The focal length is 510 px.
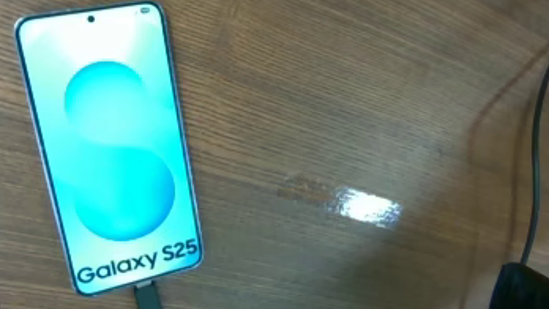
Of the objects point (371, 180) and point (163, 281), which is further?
point (371, 180)

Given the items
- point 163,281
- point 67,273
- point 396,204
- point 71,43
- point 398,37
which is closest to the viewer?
point 71,43

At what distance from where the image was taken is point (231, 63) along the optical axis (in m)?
0.276

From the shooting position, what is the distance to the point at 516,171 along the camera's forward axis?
0.376 metres

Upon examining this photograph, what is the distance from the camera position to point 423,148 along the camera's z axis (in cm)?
33.9

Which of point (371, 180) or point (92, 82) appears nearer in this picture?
point (92, 82)

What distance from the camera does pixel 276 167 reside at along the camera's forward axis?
30.2cm

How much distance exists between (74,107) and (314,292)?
0.612 ft

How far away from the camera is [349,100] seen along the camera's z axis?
309 mm

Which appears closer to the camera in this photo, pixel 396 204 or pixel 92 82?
pixel 92 82

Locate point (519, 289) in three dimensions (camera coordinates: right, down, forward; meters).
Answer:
(0.042, 0.023, 0.092)

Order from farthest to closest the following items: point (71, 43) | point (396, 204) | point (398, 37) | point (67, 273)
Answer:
point (396, 204) → point (398, 37) → point (67, 273) → point (71, 43)

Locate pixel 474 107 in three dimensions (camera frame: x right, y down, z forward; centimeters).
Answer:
(13.4, -3.2, 34.8)

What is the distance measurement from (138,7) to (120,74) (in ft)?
0.113

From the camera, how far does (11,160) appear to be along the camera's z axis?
0.806 ft

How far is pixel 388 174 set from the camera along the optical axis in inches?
13.13

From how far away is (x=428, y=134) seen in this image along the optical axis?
33.8 cm

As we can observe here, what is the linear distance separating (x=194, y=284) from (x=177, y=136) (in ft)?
0.298

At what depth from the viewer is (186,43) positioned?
0.264m

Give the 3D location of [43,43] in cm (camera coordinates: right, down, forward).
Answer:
(-10.8, -5.2, 23.1)

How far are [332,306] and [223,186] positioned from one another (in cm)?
11.5

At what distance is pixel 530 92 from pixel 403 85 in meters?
0.109

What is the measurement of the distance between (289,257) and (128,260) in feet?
0.323
